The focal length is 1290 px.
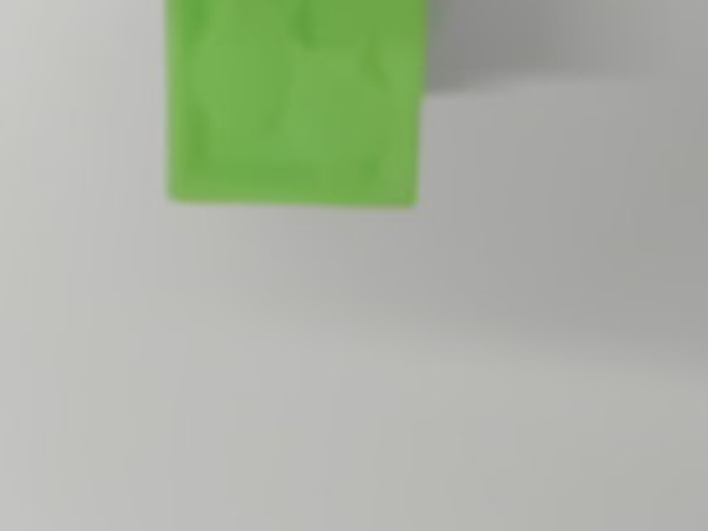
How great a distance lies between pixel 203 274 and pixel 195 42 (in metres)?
0.14

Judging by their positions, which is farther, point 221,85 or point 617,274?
point 617,274

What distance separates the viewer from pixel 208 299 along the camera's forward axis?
0.40 meters

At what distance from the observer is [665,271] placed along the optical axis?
401 millimetres

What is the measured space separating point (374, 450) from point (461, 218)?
8.2cm

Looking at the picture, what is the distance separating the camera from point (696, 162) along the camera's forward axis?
0.39 metres

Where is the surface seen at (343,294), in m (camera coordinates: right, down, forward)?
(-0.003, 0.009, 0.400)

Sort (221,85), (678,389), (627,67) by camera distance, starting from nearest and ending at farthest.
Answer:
(221,85) < (627,67) < (678,389)

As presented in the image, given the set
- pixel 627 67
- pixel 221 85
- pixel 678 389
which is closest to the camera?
pixel 221 85

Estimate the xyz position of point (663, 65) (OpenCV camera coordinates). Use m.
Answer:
(0.090, -0.058, 0.378)

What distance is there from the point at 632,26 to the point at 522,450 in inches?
5.44

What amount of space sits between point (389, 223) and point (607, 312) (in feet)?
0.24

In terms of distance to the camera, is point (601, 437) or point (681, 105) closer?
point (681, 105)

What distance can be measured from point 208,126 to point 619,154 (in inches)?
6.20

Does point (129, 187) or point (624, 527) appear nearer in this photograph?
point (129, 187)

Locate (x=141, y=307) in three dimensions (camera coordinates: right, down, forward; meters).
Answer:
(-0.066, 0.013, 0.399)

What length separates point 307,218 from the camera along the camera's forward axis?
0.39 metres

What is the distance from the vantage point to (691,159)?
38.8cm

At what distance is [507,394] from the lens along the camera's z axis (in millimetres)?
413

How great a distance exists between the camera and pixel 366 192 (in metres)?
0.28

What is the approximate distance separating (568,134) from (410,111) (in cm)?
11.9

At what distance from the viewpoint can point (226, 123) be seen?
275mm

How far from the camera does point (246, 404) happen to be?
0.41 meters
